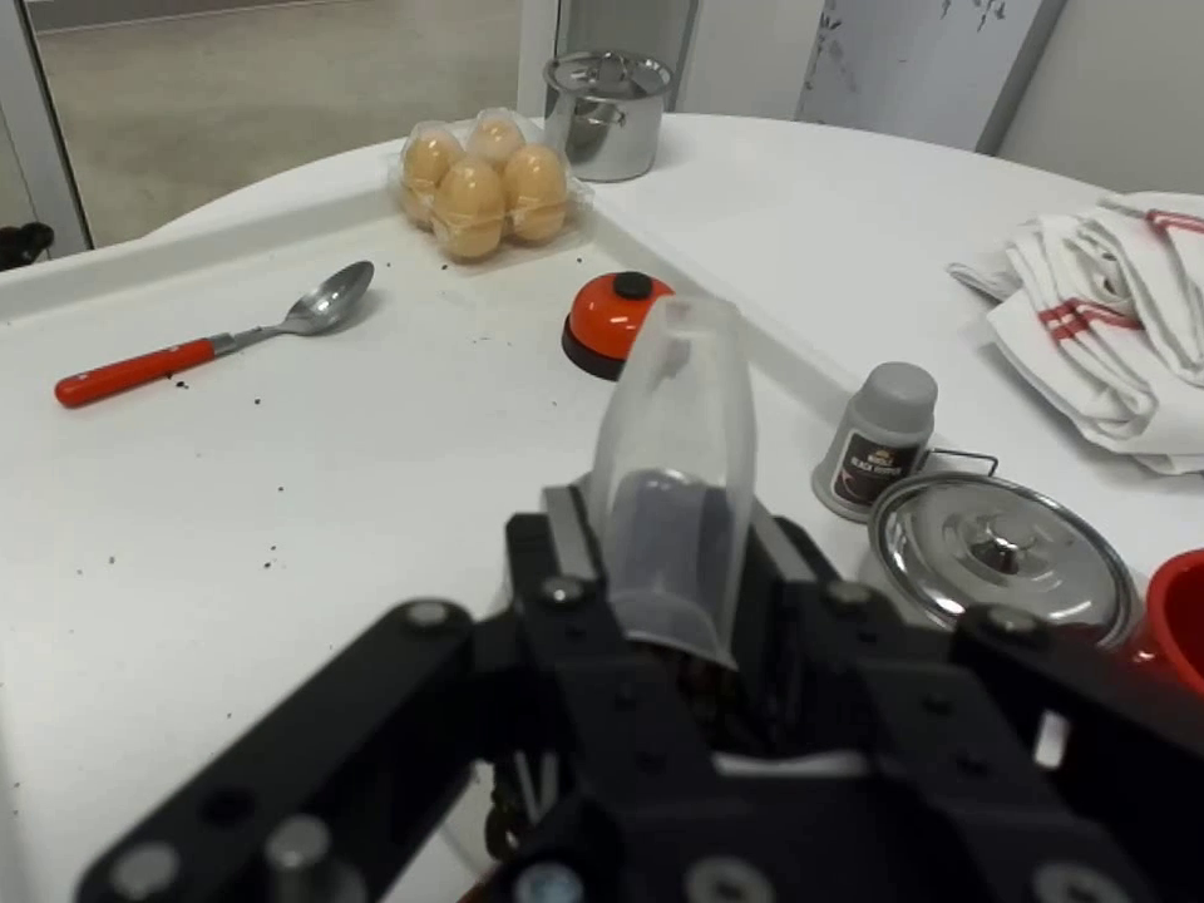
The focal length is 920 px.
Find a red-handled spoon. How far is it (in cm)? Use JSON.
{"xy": [321, 309], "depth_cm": 54.2}
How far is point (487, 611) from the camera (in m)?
0.400
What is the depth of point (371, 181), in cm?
64.8
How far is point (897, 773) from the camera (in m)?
0.092
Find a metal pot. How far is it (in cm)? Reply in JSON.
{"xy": [606, 83], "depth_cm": 66.2}
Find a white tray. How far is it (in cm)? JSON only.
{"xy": [200, 524], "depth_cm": 44.3}
